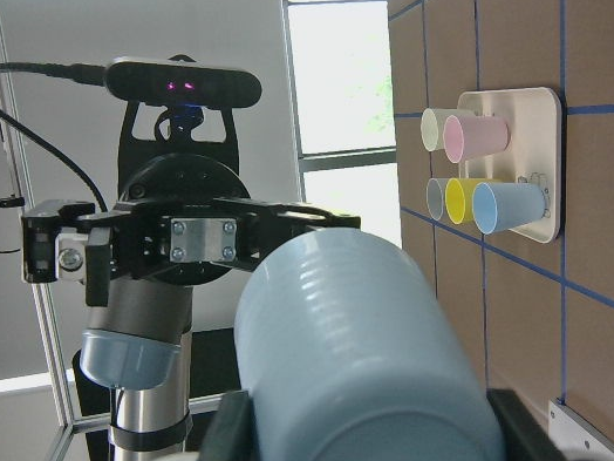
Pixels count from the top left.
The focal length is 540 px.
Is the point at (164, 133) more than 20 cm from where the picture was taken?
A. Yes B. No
A. Yes

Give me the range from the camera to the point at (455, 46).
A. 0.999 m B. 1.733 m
A. 0.999 m

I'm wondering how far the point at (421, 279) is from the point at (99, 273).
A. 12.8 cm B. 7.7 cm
A. 12.8 cm

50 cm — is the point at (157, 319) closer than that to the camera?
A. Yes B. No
A. Yes

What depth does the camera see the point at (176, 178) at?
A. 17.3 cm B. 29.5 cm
B. 29.5 cm

